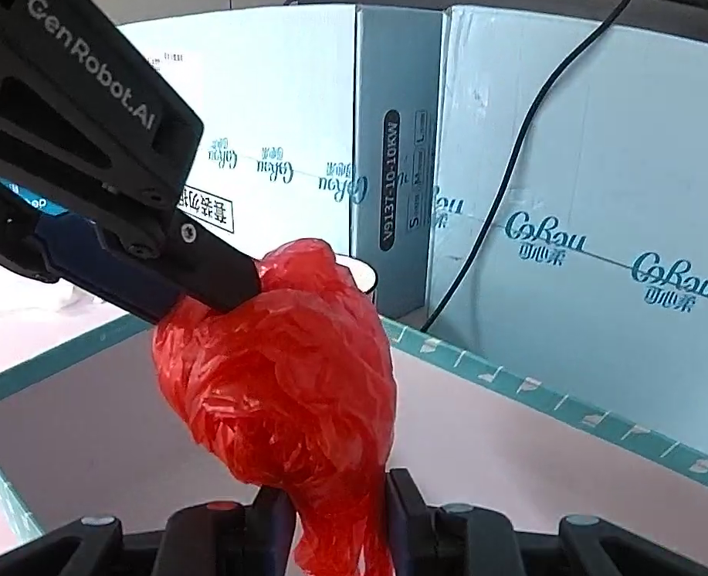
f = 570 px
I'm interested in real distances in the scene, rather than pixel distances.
Judging from the image, how far is the spot at pixel column 16, row 110 from the spot at pixel column 655, row 481? Answer: approximately 9.8 inches
Depth of the spot at pixel column 427, row 86 from the viewer? Answer: approximately 17.3 inches
does the spot at pixel column 519, row 509 sit further than 21 inches away from the lens
Return a boolean. Answer: false
